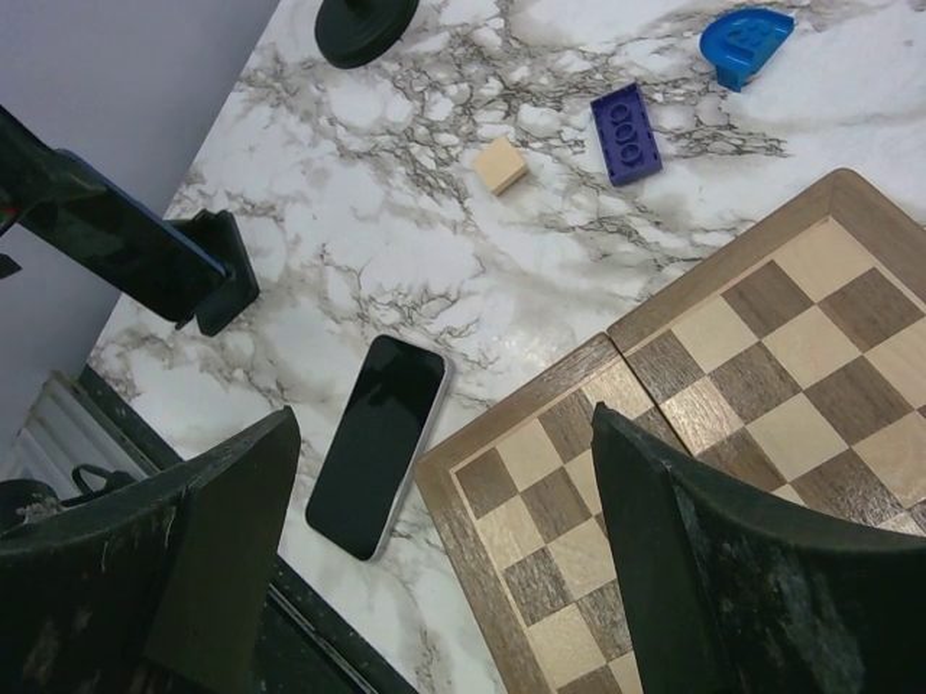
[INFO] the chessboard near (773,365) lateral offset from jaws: 15.4cm to the right
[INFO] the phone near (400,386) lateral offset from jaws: 3.8cm to the left
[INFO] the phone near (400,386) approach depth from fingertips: 15.0cm
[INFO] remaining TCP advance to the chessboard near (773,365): 8.7cm
